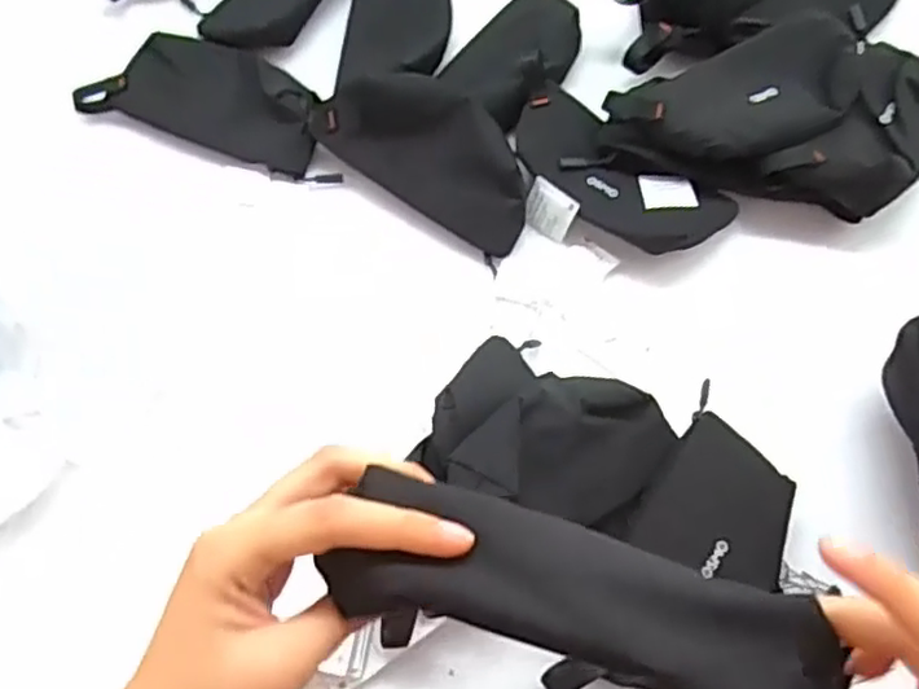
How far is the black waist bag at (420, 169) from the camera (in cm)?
66.2
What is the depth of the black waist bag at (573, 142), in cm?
64.4
